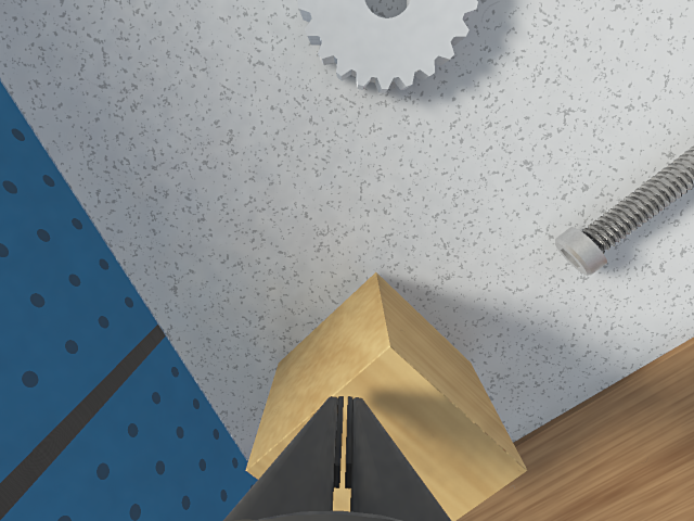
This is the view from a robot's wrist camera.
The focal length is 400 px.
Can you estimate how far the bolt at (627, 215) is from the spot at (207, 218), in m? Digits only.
0.159
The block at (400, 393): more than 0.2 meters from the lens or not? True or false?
false
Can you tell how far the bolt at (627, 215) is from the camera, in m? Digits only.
0.147
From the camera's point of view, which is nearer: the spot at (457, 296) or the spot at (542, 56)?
spot at (542, 56)
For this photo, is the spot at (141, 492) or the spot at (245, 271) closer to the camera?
spot at (245, 271)
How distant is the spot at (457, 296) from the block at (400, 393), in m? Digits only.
0.069
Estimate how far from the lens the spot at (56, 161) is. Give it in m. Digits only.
0.155
